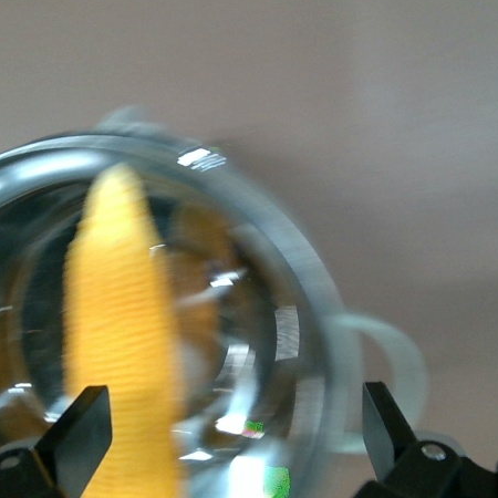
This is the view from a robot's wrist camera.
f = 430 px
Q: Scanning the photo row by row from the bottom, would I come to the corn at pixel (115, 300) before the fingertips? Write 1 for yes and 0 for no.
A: 0
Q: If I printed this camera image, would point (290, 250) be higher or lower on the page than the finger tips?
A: higher
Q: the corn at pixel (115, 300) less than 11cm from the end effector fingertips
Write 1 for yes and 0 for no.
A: 1
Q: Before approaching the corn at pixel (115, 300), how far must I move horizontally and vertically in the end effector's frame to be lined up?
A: left: 5.8cm, up: 2.6cm
